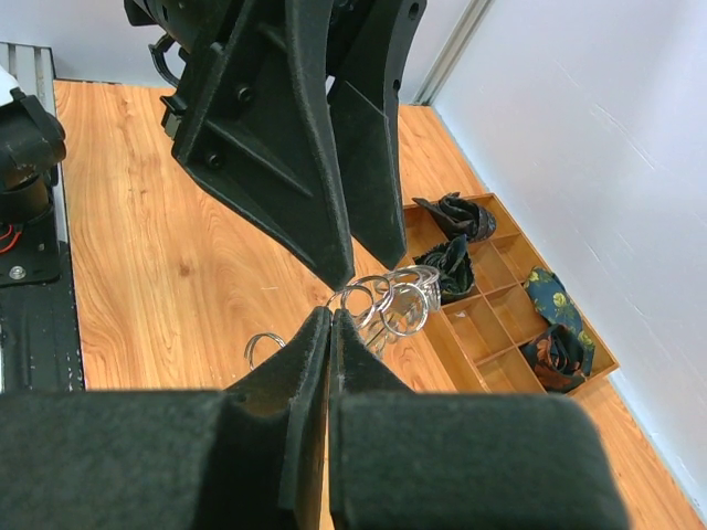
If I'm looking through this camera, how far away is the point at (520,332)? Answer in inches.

around 25.8 inches

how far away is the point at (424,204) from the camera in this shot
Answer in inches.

around 24.7 inches

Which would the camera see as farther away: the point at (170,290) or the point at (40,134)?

the point at (170,290)

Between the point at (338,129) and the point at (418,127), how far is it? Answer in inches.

around 29.3 inches

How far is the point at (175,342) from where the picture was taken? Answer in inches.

around 18.4 inches

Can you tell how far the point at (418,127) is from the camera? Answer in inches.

around 35.2 inches

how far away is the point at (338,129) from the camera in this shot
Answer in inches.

around 7.8 inches

